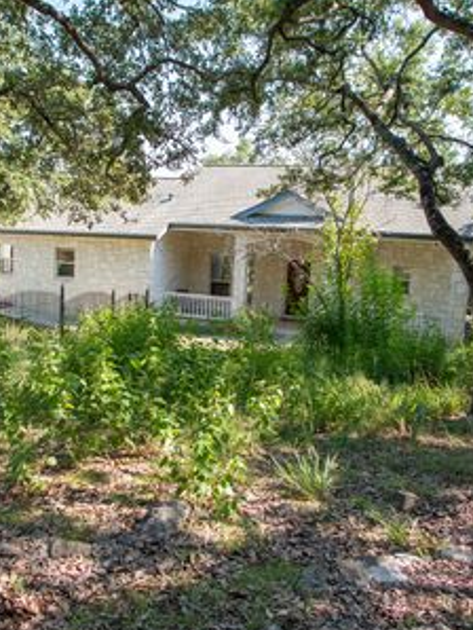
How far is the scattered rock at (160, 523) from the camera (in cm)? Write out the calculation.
Edges: (139, 535), (187, 505)
Physical span ≈ 32.6 cm
Apparent span = √((187 − 139)² + (535 − 505)²) = 57 px
Focal length ≈ 560 px
Distance = focal length × physical span ÷ apparent span = 560 × 32.6 ÷ 57 = 320.3 cm
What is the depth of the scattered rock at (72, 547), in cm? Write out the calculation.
Edges: (48, 548), (92, 548)
Physical span ≈ 22.3 cm
Apparent span = 92 − 48 = 44 px
Distance = focal length × physical span ÷ apparent span = 560 × 22.3 ÷ 44 = 283.8 cm
